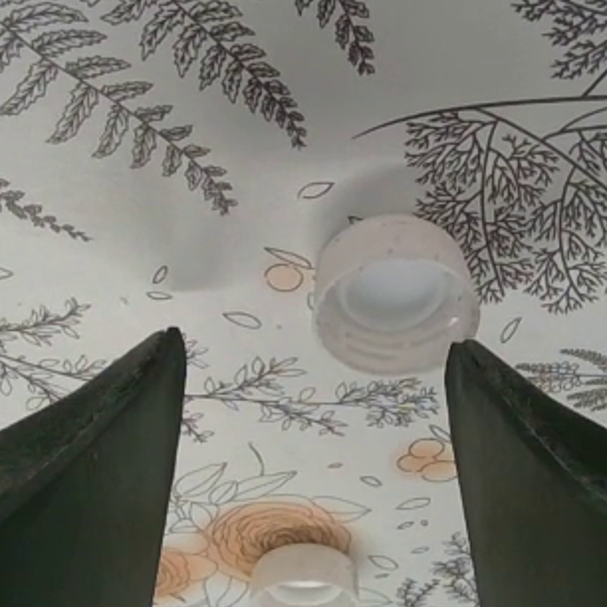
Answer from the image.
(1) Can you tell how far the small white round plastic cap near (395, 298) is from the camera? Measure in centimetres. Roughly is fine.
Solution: roughly 15 cm
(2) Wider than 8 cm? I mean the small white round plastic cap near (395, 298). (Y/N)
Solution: N
